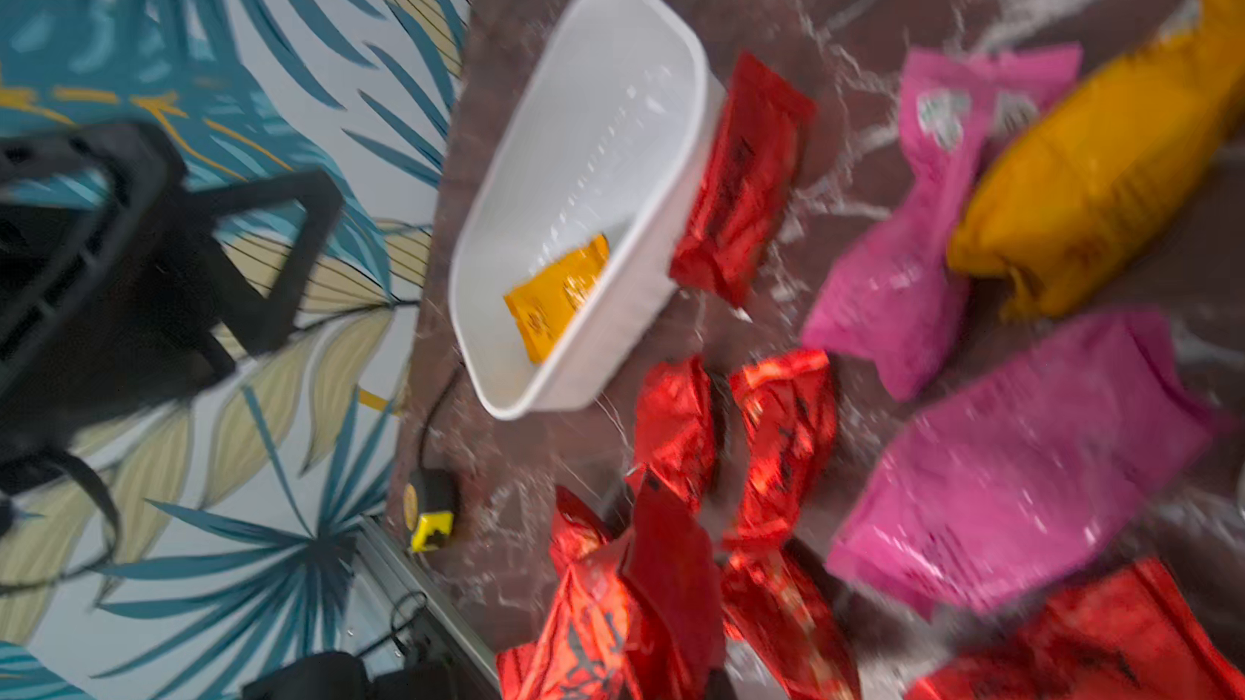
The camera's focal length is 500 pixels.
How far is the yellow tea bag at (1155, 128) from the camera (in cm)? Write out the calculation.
True size ≈ 4.2 cm
Edges: (1099, 70), (1202, 176)
Apparent size = √((1202 - 1099)² + (176 - 70)²) = 148 px
Depth = focal length × true size / apparent size = 500 × 4.2 / 148 = 14.2 cm
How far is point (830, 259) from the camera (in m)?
0.255
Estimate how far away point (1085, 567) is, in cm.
17.9
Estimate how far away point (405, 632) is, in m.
0.526
